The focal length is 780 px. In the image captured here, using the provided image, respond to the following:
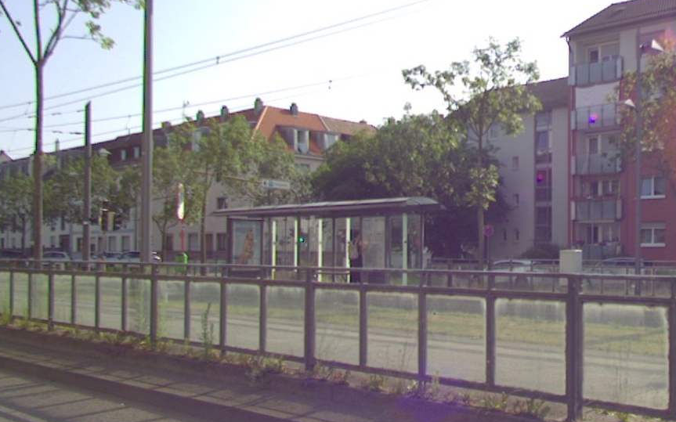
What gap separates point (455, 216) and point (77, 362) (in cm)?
4379

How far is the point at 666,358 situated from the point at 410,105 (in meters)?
30.1

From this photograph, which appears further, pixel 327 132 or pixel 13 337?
pixel 327 132

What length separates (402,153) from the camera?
3952cm

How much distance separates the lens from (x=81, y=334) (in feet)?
35.3

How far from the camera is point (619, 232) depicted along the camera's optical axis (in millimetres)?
43727

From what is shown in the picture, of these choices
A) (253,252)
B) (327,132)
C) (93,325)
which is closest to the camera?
(93,325)

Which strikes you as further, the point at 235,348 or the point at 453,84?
the point at 453,84

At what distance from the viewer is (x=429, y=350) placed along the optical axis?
843 centimetres

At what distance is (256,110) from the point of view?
239 feet

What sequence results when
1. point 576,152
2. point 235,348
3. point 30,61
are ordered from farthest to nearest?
point 576,152
point 30,61
point 235,348

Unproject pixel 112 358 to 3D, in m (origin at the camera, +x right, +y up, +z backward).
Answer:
(-2.54, -1.67, -9.60)

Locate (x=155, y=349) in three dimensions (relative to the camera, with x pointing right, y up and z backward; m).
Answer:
(-1.97, -1.50, -9.11)

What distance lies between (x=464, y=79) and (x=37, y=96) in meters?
11.6

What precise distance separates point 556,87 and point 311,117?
2729cm

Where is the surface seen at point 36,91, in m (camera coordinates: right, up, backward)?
(-4.78, 1.87, -13.79)

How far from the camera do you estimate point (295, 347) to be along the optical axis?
886 centimetres

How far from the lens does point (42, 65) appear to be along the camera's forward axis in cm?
1386

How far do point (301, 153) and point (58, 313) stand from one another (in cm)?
6032

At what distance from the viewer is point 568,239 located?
4512 centimetres

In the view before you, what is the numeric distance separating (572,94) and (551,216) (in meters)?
10.1

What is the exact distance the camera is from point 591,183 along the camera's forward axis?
150ft

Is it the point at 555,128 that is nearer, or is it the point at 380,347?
the point at 380,347
